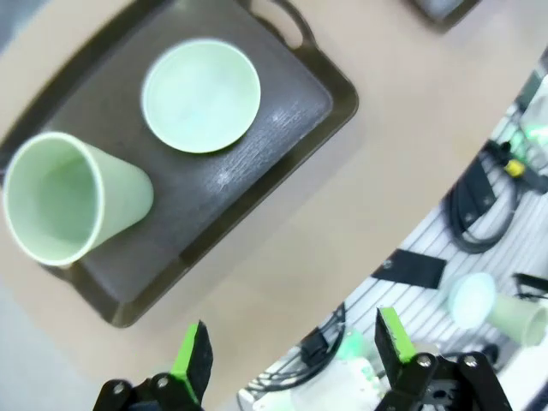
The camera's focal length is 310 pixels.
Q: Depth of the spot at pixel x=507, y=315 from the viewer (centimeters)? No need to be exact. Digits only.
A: 46
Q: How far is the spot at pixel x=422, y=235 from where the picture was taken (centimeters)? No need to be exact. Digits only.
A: 53
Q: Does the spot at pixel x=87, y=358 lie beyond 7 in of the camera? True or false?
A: true
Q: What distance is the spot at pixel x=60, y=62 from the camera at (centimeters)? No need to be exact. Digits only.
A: 31
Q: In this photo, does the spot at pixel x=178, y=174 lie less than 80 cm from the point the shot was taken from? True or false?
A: true
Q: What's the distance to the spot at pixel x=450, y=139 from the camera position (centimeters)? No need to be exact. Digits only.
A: 37
